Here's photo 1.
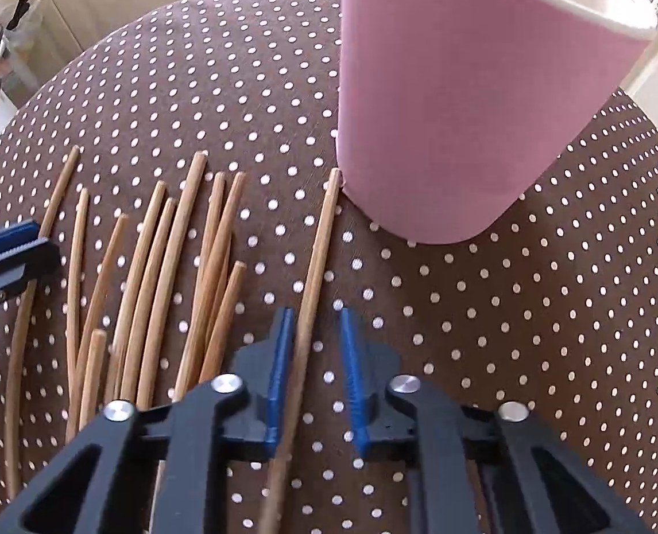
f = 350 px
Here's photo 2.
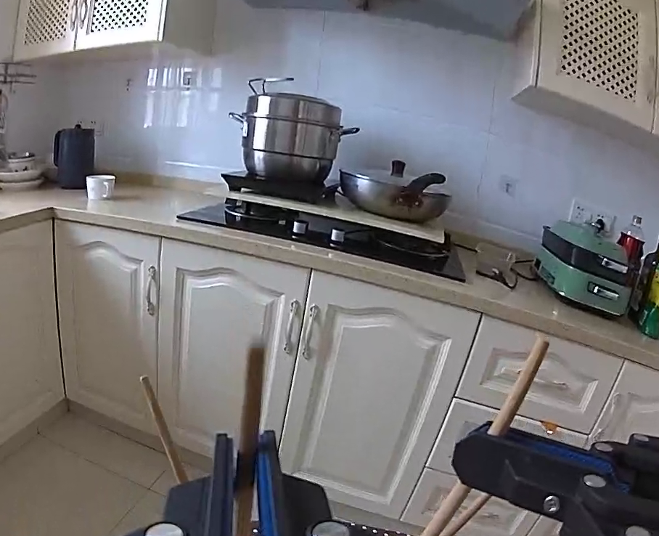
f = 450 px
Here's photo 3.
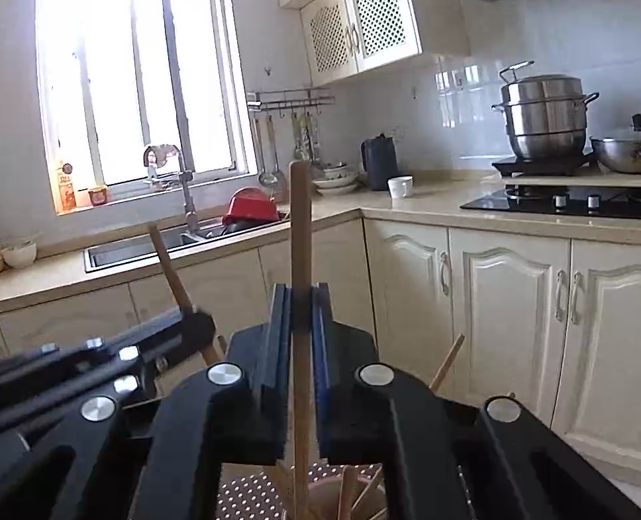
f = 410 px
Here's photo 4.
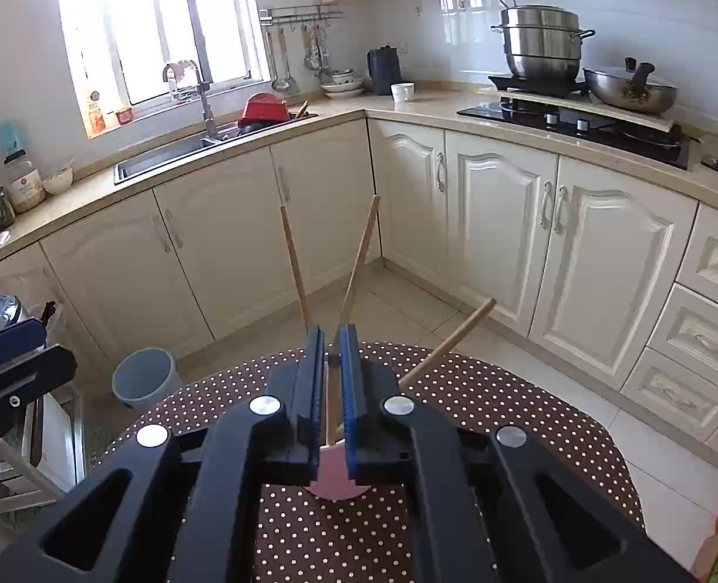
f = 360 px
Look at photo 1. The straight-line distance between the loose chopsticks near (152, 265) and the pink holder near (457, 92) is 0.115 metres.
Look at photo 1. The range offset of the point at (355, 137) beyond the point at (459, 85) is 0.041 metres.
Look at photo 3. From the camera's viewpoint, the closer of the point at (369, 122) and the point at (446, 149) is the point at (446, 149).
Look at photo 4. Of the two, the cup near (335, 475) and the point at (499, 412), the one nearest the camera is the cup near (335, 475).
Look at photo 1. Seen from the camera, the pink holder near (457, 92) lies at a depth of 0.060 metres.
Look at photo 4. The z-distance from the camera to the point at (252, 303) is 1.391 metres.
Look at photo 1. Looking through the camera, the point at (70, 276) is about 0.120 metres away.
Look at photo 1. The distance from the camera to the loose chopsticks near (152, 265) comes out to 0.121 metres.
